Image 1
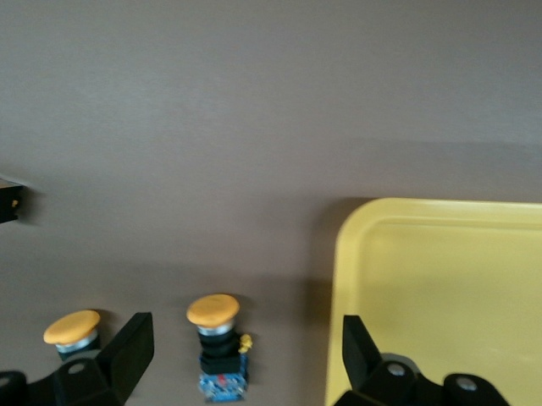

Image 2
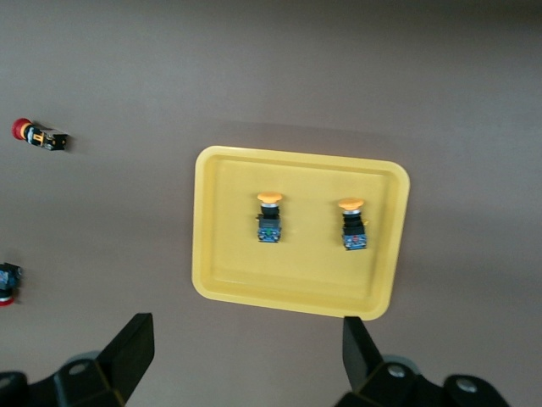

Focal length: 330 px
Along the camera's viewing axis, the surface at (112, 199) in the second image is 59cm out.
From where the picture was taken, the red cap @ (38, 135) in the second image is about 55cm away.
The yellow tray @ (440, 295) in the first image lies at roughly 26cm from the camera.
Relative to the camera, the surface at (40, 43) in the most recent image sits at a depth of 55cm.
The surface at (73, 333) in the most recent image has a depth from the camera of 66cm.
